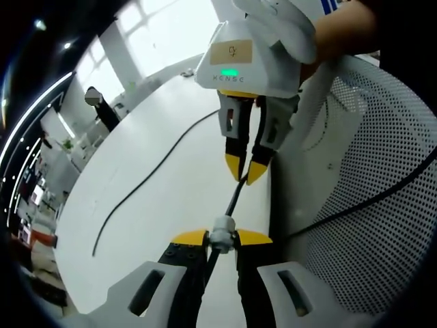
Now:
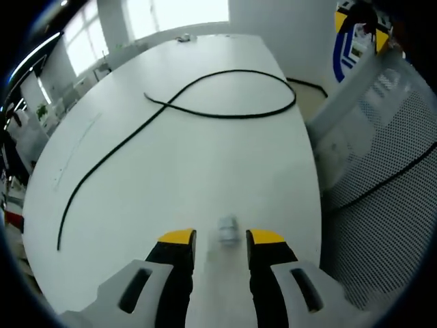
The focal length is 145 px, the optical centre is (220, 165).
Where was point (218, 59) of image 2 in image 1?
[213, 95]
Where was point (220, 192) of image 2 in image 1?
[197, 212]
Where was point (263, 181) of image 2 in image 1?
[226, 204]
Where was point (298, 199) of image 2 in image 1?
[253, 216]
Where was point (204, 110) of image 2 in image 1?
[194, 152]
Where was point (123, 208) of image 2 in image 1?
[140, 224]
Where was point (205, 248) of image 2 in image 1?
hidden
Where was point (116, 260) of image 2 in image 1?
[133, 257]
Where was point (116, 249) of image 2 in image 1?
[134, 249]
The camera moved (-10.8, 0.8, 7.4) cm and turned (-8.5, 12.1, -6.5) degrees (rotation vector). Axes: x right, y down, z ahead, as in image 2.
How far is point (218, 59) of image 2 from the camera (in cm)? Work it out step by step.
Same point in image 1: (213, 95)
Lens distortion: too large to triangulate
Depth ≈ 47.0 cm
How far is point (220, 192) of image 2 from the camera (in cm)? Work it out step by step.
Same point in image 1: (197, 212)
Lens distortion: small
Corrected for the turn = (197, 212) rotated by (8.5, -12.1, 6.5) degrees = (161, 187)
Shift in x = 161 − 220 = -59 px
Pixels from centre = 161 − 220 = -59 px
Depth = (focal length × move right − pixels from centre × move ahead) ÷ shift = (145 × (-10.8) − (-59) × 7.4) ÷ (-59) = (-1566 − (-436.6)) ÷ (-59) = -1129.4 ÷ (-59) = 19.1 cm
